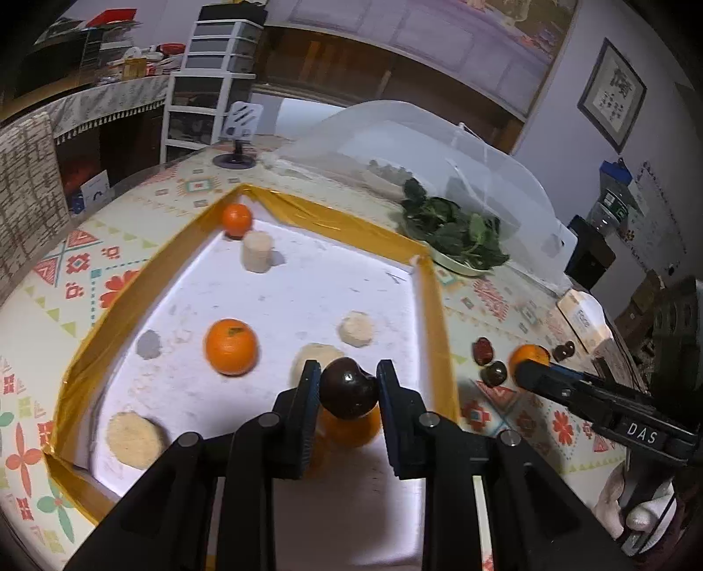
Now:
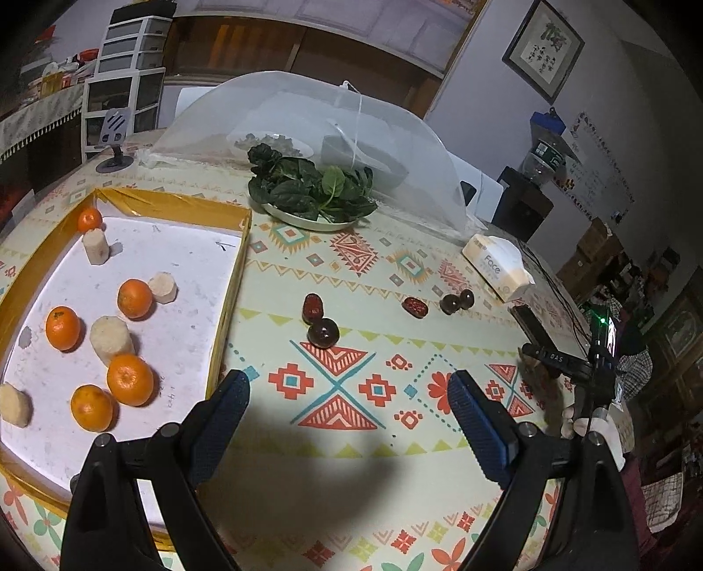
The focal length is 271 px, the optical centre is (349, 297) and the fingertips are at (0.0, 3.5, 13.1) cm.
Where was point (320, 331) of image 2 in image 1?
[496, 373]
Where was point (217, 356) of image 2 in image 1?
[450, 396]
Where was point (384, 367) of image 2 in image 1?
[528, 405]
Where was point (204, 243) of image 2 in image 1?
[375, 271]
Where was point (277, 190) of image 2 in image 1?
[441, 231]
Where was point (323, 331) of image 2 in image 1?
[498, 373]
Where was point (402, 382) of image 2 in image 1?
[539, 418]
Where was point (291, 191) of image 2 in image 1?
[450, 234]
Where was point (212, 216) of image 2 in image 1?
[384, 245]
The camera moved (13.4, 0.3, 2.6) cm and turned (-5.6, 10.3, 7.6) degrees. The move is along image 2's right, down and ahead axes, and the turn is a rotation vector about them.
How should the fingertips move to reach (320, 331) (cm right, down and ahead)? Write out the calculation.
Same point in image 1: (496, 373)
Lens distortion: too large to triangulate
Estimated depth ≈ 23.2 cm
Right of the camera = (x − centre x) × depth / focal length = (320 − 349) × 23.2 / 271 = -2.5 cm
Down from the camera = (y − centre y) × depth / focal length = (331 − 297) × 23.2 / 271 = 2.9 cm
From the fingertips = (right, down, depth) − fingertips = (-2.5, 2.9, 23.2) − (0.0, 3.5, 13.1) = (-2.5, -0.6, 10.1) cm
Would the fingertips close on that exact spot? no
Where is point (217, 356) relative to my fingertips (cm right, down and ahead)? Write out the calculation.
Same point in image 1: (450, 396)
Lens distortion: too large to triangulate
Estimated depth ≈ 16.9 cm
Right of the camera ≈ -9.1 cm
Down from the camera ≈ 4.1 cm
From the fingertips = (right, down, depth) − fingertips = (-9.1, 4.1, 16.9) − (0.0, 3.5, 13.1) = (-9.1, 0.6, 3.8) cm
Would the fingertips close on that exact spot? no
